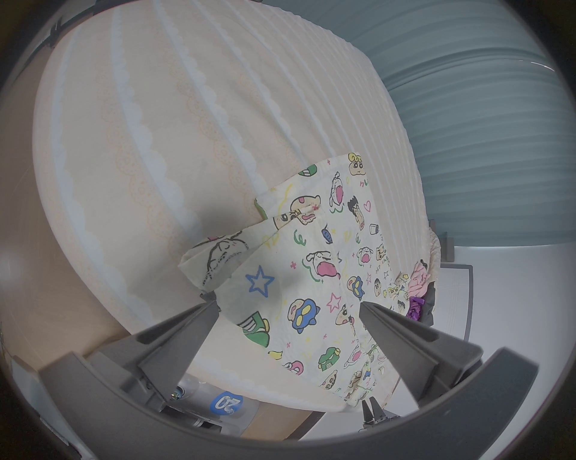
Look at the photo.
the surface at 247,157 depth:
14.6cm
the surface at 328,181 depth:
22.0cm
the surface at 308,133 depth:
20.5cm
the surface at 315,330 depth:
17.7cm
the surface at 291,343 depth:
15.4cm
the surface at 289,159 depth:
17.9cm
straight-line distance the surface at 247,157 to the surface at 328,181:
12.4cm
